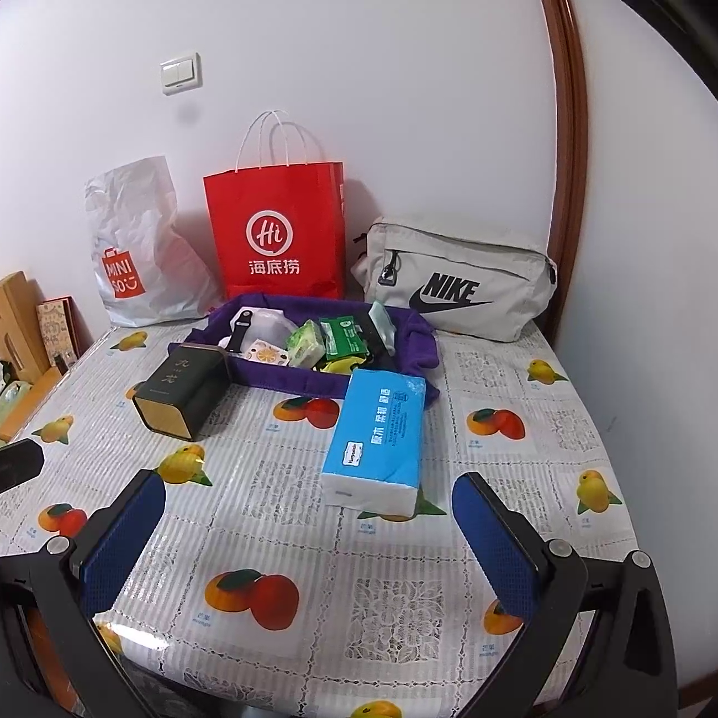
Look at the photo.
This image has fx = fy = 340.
- Can I get the width of the blue tissue pack? In inches, please. Tell me briefly.
- I'd say 3.4in.
- Please compare the purple fabric tray and the blue tissue pack and say which is nearer to the camera. Tell me briefly.
- The closer one is the blue tissue pack.
- In this picture, how far from the camera is the dark tea tin? In inches, please. Tell me briefly.
- Roughly 15.1in.
